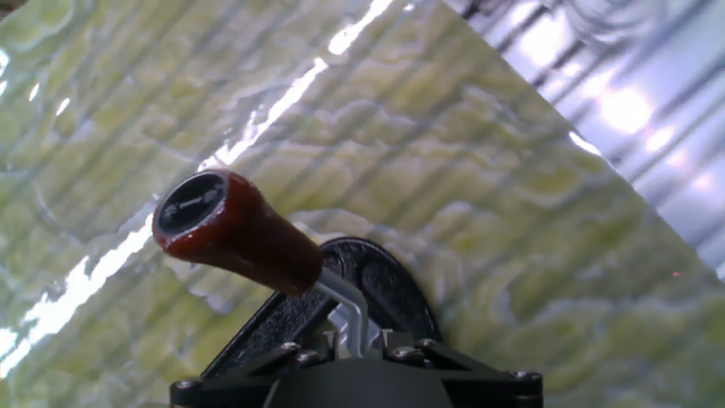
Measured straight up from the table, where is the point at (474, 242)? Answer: roughly 0.000 m
